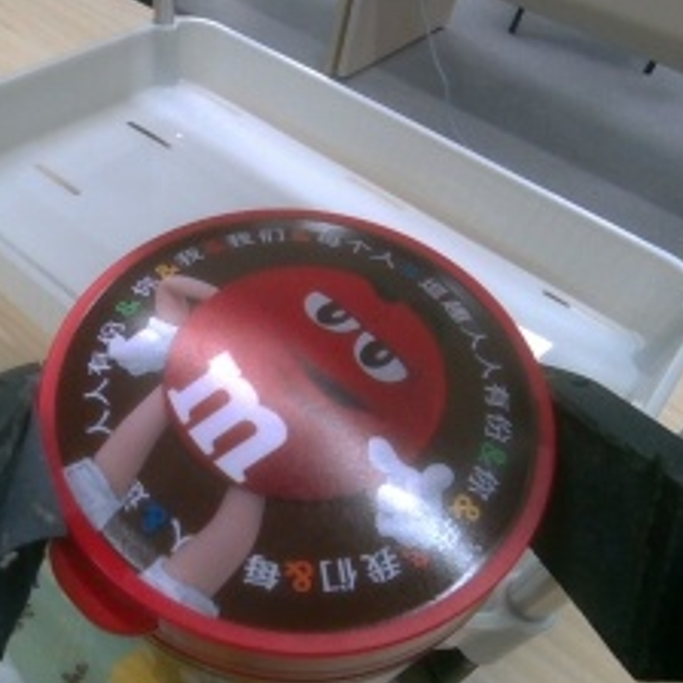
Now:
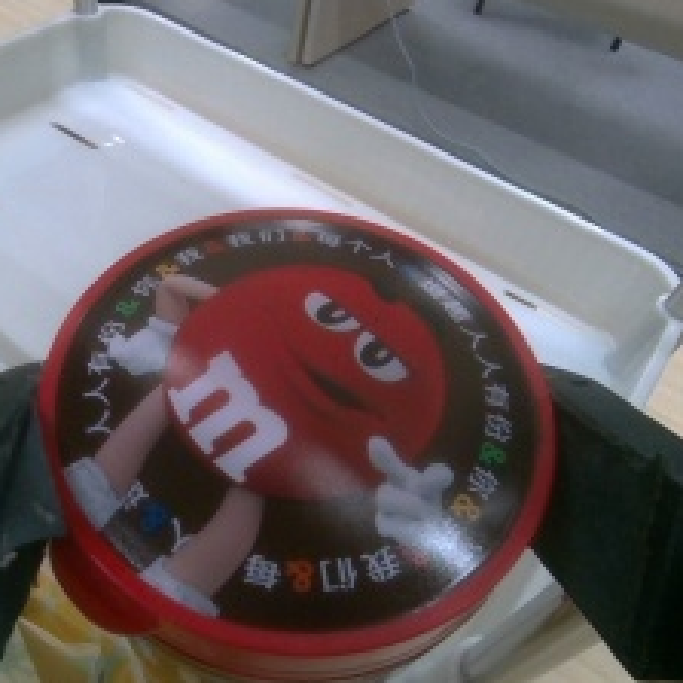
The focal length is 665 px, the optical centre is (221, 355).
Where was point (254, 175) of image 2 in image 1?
[309, 175]
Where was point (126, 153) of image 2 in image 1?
[193, 151]
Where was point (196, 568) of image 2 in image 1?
moved
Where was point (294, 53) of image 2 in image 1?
[330, 65]
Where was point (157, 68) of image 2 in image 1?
[225, 76]
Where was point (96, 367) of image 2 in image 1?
on the gripper
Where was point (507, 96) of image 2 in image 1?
[539, 115]
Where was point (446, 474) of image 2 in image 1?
moved
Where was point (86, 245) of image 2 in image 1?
hidden
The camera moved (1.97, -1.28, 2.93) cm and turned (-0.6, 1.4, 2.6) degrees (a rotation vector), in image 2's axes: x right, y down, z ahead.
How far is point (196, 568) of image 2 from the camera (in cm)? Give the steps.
Match in image 1: it moved, so can't triangulate
Estimated depth ≈ 7.1 cm
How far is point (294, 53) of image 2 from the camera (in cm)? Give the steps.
Match in image 1: (330, 65)
Lens distortion: small
Corrected for the turn = (330, 65) rotated by (0.6, -1.4, -2.6) degrees = (300, 53)
Parallax in x = 300 − 294 = 6 px, too small to triangulate
Estimated depth ≈ 166.5 cm
